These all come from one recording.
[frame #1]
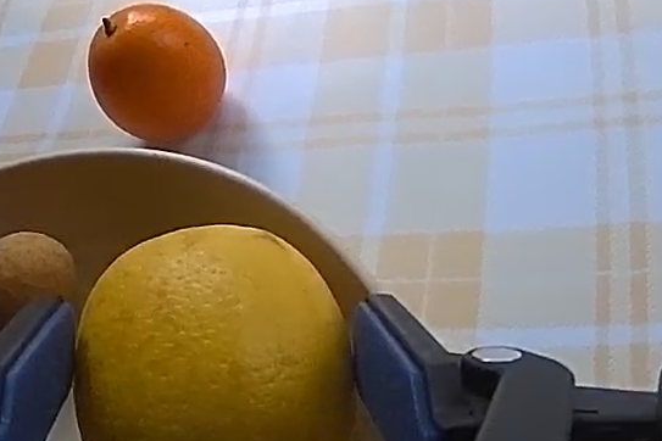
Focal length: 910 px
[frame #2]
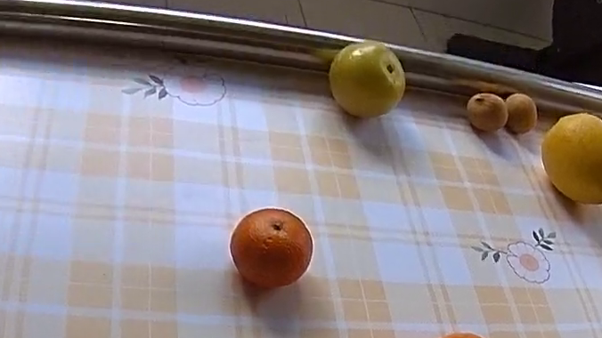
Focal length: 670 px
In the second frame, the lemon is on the right.
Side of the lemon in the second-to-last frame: left.
